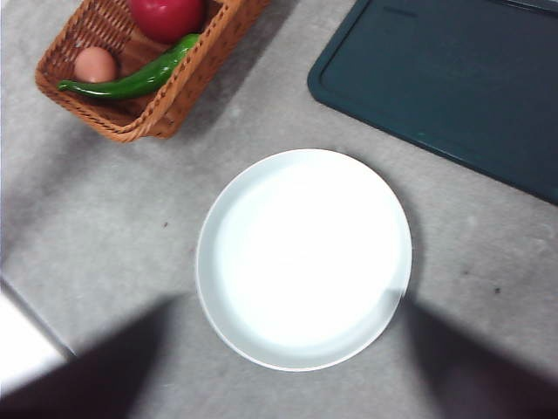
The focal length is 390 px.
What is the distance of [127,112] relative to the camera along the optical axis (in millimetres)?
446

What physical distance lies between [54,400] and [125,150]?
41.3cm

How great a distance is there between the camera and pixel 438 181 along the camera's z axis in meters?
0.327

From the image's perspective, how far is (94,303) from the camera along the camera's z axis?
1.297 feet

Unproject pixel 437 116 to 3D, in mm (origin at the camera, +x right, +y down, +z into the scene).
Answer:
(130, -79, 339)

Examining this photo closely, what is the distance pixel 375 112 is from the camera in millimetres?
355

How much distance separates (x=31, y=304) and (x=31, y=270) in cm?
3.8

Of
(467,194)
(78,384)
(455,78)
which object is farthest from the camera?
(455,78)

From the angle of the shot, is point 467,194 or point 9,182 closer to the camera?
point 467,194

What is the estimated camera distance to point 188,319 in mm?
357

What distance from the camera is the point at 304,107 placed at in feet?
1.276

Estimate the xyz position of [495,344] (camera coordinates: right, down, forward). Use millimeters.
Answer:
(149, 96, 280)

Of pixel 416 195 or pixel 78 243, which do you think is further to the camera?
pixel 78 243

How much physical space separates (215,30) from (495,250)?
0.311 meters

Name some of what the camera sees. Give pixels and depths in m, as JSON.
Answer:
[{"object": "green chilli", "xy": [132, 80], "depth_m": 0.420}]

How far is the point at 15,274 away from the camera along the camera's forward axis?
17.30 inches

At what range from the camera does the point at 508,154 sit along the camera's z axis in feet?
1.023

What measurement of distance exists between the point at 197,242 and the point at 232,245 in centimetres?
3.2
